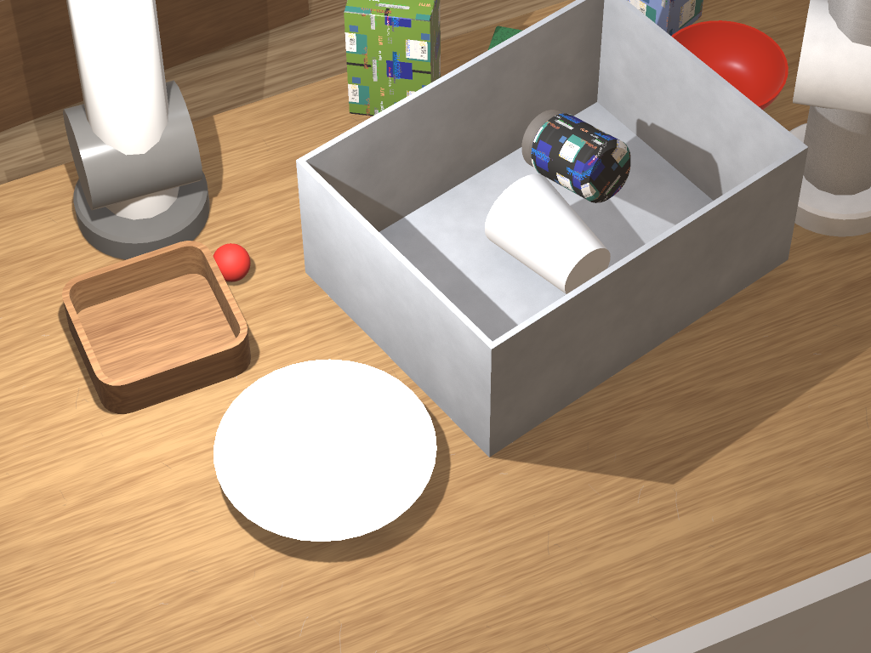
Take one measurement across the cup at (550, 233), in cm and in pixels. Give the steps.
Real size ≈ 7.6 cm
Endpoints: (518, 260), (575, 212)
Apparent size = √((575 − 518)² + (260 − 212)²) = 75 px
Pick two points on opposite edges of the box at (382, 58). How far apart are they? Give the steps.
Real size ≈ 10.1 cm
Endpoints: (346, 58), (440, 58)
Apparent size = 440 − 346 = 94 px
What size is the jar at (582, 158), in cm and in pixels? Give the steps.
Real size ≈ 11.4 cm
Endpoints: (527, 128), (624, 181)
Apparent size = √((624 − 527)² + (181 − 128)²) = 111 px
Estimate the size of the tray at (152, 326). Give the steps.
Real size ≈ 16.0 cm
Endpoints: (80, 352), (233, 299)
Apparent size = √((233 − 80)² + (352 − 299)²) = 162 px
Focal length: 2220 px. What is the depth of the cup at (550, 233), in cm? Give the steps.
Distance = focal length × real size / apparent size = 2220 × 7.6 / 75 = 225.0 cm
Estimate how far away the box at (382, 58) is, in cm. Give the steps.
Distance = focal length × real size / apparent size = 2220 × 10.1 / 94 = 238.5 cm
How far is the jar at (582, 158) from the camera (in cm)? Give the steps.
Distance = focal length × real size / apparent size = 2220 × 11.4 / 111 = 228.0 cm
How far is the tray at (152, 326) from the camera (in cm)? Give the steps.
Distance = focal length × real size / apparent size = 2220 × 16.0 / 162 = 219.3 cm
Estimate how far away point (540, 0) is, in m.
3.530
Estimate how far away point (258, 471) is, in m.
2.131
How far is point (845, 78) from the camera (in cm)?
216.7
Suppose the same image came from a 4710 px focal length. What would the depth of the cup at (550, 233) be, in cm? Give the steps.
Distance = focal length × real size / apparent size = 4710 × 7.6 / 75 = 477.3 cm
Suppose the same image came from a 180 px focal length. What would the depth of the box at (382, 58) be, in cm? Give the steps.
Distance = focal length × real size / apparent size = 180 × 10.1 / 94 = 19.3 cm
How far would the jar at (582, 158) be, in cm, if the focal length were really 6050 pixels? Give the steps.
Distance = focal length × real size / apparent size = 6050 × 11.4 / 111 = 621.4 cm
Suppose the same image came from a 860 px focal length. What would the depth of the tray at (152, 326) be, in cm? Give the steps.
Distance = focal length × real size / apparent size = 860 × 16.0 / 162 = 84.9 cm
